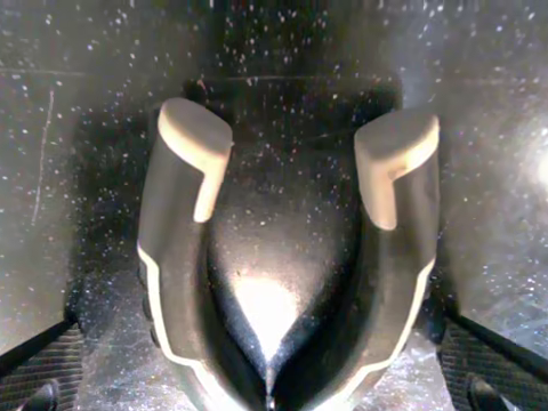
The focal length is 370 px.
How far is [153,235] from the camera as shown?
0.204ft

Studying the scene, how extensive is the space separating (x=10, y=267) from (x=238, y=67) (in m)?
0.07

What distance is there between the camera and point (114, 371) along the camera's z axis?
9.9 cm

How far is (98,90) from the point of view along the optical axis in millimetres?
64

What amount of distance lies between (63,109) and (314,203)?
0.05 m

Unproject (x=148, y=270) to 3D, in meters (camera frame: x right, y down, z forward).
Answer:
(-0.023, 0.012, 0.066)

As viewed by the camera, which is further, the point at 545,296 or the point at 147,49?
the point at 545,296

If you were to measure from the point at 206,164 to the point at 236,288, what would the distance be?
0.04 metres

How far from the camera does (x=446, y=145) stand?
0.239 ft

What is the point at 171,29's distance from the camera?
61 mm

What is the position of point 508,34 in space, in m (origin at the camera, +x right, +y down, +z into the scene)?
(0.039, -0.029, 0.064)

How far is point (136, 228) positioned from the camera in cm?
7.8

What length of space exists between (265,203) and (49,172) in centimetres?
4.4

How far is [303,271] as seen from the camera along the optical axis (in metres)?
0.09

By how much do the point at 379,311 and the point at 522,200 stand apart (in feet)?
0.13

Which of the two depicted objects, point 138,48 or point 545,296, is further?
point 545,296

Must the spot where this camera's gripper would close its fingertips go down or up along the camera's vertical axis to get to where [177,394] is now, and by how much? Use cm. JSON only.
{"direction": "down", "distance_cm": 1.8}

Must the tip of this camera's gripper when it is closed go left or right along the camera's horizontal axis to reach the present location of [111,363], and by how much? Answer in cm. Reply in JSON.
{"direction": "left", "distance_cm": 3.8}

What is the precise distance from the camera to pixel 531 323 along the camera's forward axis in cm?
9.7

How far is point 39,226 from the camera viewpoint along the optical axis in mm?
77

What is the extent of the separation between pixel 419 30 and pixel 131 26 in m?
0.05

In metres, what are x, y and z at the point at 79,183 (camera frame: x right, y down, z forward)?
(-0.039, -0.004, 0.073)

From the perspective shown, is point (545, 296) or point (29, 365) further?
point (545, 296)

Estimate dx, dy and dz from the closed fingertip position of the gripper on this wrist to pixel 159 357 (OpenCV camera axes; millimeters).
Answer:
(-25, 5, 1)

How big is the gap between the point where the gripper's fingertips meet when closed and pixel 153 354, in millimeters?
27
